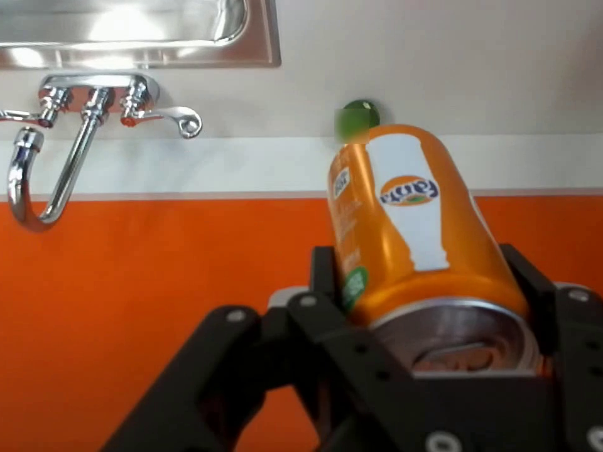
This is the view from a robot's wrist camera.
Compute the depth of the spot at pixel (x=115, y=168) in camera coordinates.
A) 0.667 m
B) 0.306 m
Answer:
A
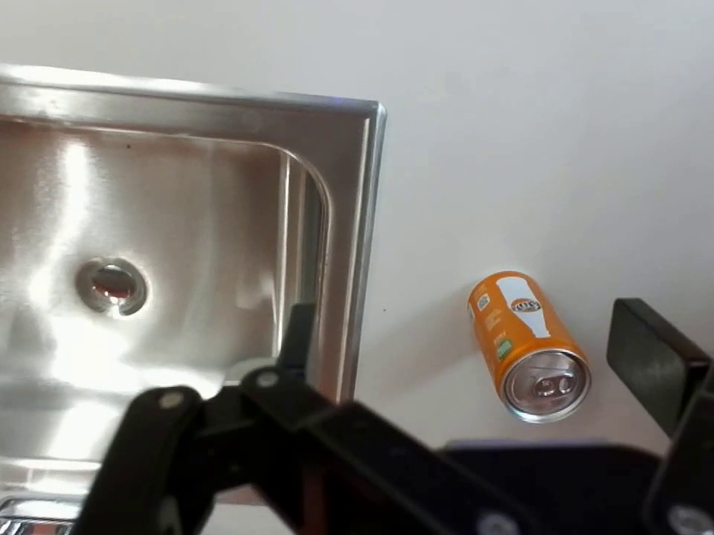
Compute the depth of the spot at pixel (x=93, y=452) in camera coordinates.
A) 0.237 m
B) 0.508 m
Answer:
B
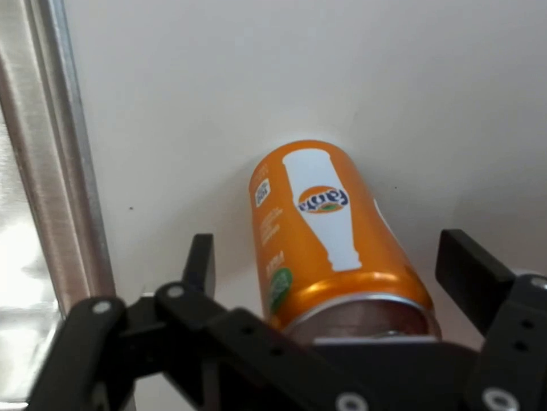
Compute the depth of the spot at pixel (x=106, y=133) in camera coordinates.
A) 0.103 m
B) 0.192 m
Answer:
B
